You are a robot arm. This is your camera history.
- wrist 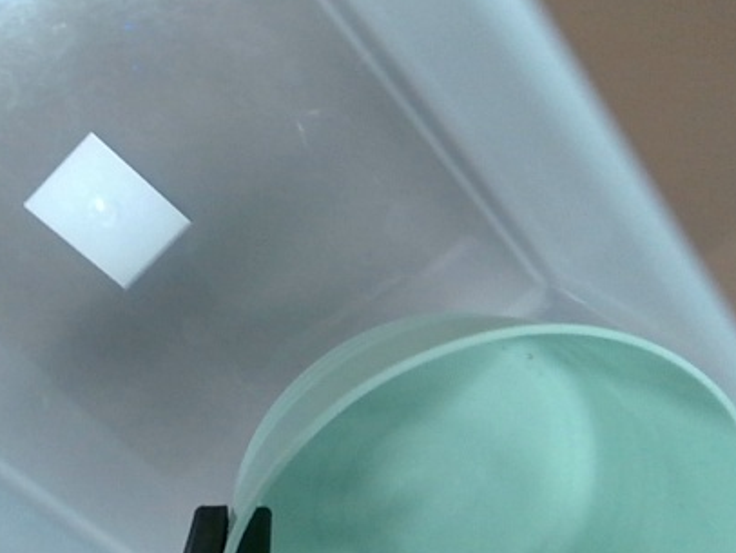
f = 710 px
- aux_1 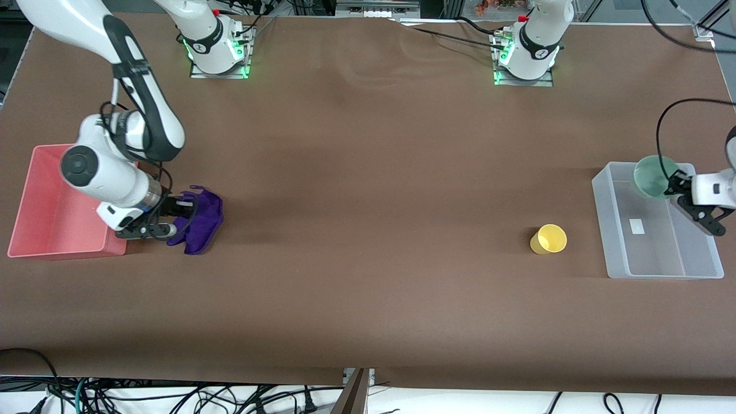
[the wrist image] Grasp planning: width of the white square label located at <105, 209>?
0.047 m
